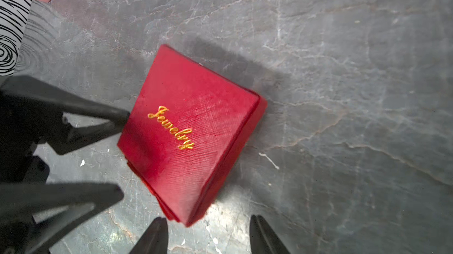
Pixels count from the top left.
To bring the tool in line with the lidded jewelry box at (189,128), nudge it left.
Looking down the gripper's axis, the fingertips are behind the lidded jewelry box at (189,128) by four centimetres.
